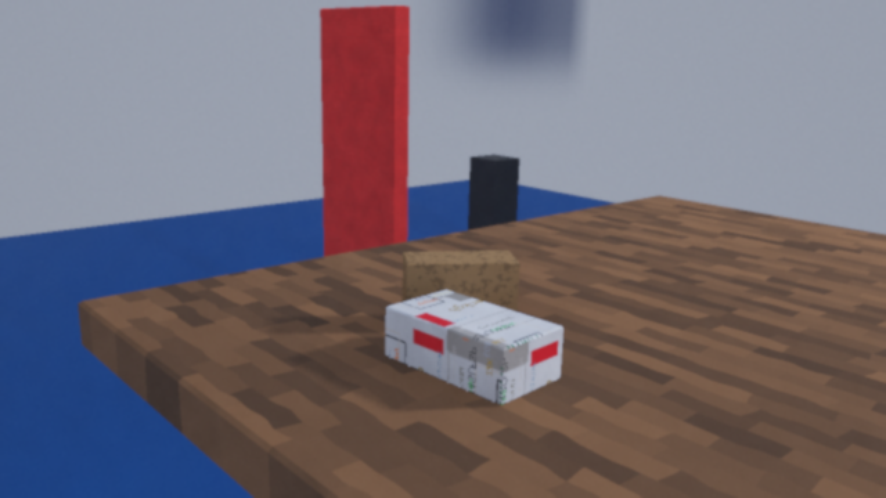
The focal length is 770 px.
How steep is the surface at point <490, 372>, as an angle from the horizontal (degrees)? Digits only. 90
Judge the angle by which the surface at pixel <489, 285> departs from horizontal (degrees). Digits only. 90
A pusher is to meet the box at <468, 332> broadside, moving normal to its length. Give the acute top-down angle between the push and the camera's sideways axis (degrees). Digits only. 46
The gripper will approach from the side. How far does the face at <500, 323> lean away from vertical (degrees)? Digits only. 90
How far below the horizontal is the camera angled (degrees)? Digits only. 14
